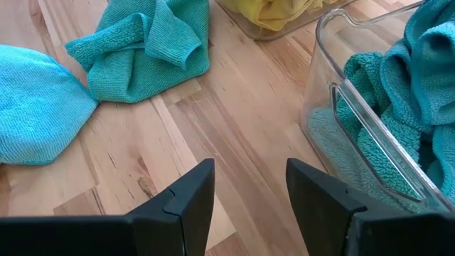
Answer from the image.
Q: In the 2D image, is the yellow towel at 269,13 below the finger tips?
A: no
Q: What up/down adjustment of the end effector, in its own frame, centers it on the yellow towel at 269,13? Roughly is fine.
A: 9 cm up
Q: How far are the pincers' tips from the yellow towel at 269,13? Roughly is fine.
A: about 22 cm
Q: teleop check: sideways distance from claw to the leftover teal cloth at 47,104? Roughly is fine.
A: 20 cm left
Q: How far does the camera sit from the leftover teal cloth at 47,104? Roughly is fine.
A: about 24 cm
